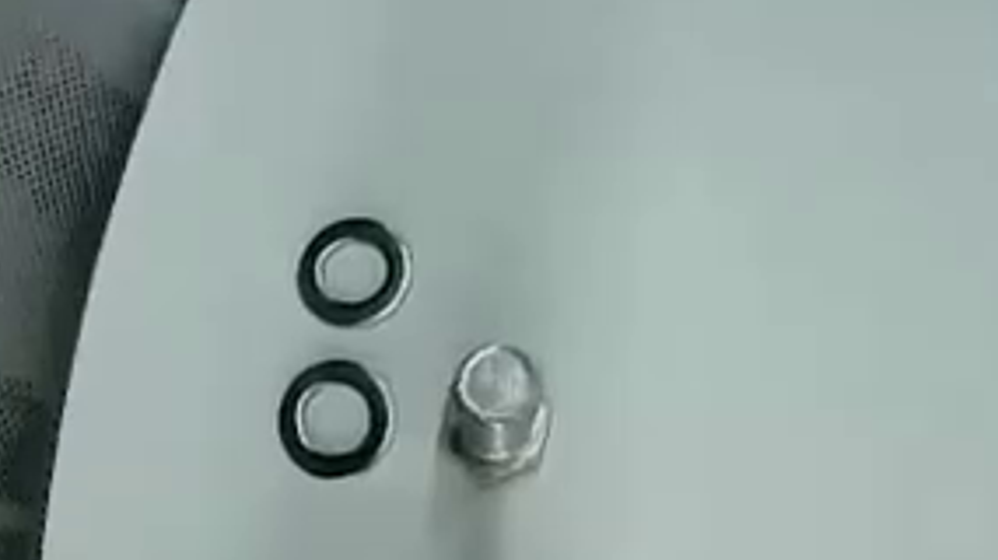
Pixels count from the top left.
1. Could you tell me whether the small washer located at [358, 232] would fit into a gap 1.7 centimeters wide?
No.
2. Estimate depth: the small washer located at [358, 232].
9.1 inches.
